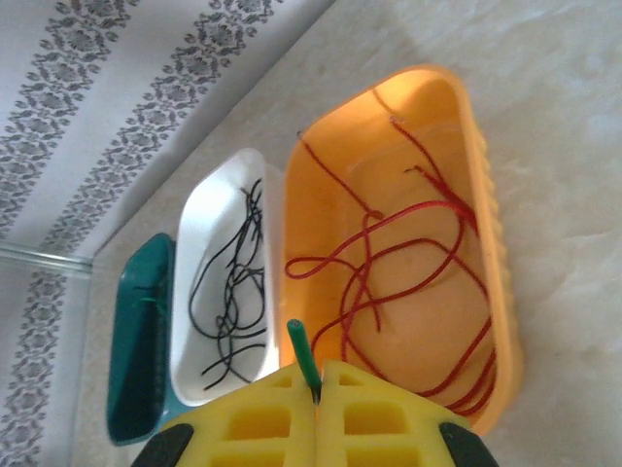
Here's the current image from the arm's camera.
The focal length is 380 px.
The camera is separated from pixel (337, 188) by 35.8 centimeters.
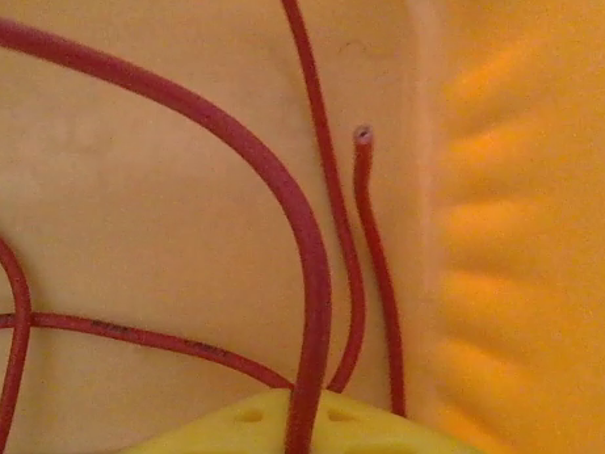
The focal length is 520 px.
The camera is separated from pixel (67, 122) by 11.7 centimeters.
